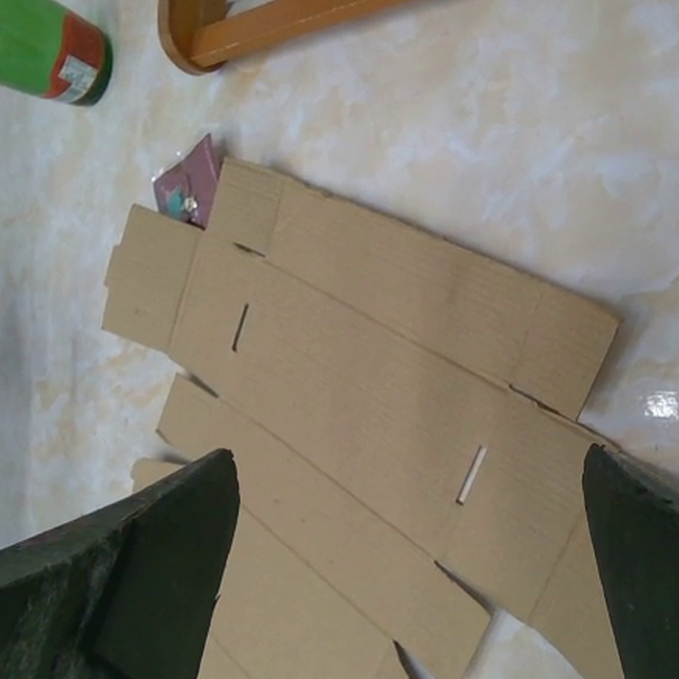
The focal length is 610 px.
which closer to hand, the cardboard seen at x=394, y=381 or the green bottle = the cardboard
